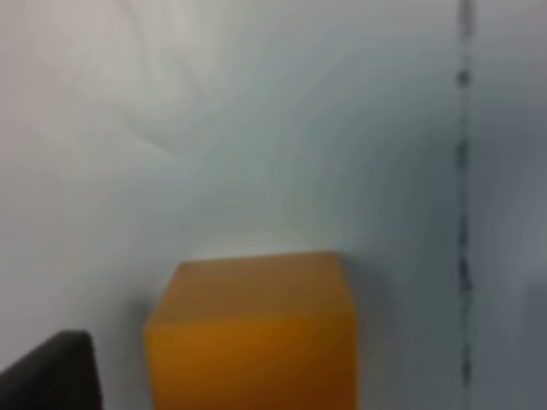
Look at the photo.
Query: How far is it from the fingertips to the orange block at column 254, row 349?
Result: 13 millimeters
